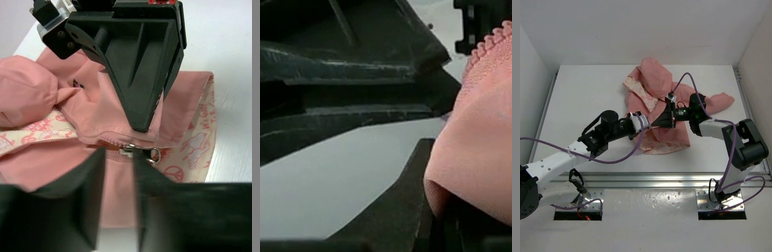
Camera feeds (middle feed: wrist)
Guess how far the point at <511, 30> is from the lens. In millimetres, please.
109 mm
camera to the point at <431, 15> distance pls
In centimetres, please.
53 cm
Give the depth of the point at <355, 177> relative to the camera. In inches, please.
59 in
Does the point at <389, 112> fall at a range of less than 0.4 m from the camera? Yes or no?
Yes
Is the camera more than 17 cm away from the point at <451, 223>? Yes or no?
No
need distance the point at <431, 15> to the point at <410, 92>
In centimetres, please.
38 cm
